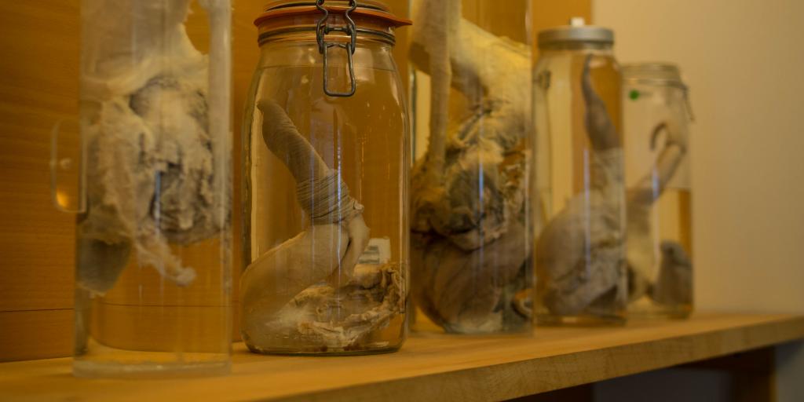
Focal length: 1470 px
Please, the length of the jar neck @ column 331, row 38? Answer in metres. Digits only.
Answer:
0.10
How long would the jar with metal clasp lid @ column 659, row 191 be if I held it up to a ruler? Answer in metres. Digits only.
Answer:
0.28
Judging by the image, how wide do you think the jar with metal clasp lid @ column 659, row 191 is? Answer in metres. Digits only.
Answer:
0.07
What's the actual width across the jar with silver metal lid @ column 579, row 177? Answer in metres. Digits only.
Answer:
0.09
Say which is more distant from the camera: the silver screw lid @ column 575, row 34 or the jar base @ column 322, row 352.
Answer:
silver screw lid
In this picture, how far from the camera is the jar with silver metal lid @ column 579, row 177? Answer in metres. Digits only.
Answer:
1.46
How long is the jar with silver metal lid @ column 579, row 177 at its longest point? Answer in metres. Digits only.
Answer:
0.30
